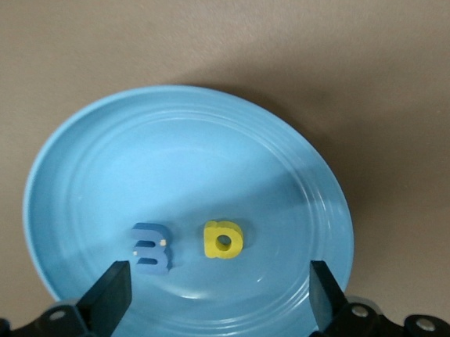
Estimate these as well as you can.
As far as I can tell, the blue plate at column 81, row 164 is 18.3cm from the camera.
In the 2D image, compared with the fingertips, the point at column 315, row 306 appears lower.
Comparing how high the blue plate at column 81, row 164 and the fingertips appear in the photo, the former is higher.
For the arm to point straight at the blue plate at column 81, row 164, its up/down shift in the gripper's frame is 5.3cm up.
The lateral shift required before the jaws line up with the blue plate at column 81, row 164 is 8.6cm left.
